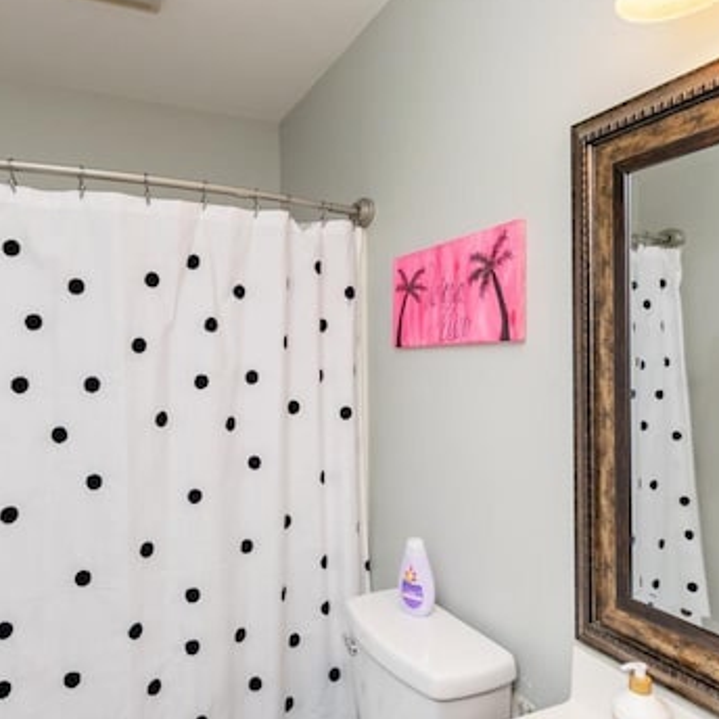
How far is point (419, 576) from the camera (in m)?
1.282
